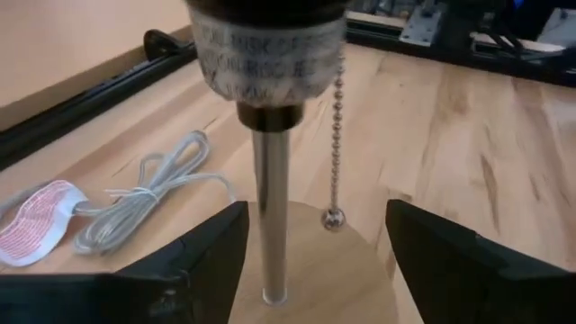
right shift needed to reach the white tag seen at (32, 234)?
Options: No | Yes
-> No
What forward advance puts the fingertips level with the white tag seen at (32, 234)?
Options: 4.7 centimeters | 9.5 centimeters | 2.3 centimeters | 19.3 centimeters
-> 9.5 centimeters
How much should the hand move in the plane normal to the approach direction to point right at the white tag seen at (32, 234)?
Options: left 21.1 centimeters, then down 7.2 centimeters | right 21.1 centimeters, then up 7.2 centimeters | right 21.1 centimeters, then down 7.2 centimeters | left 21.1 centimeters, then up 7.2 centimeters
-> left 21.1 centimeters, then down 7.2 centimeters
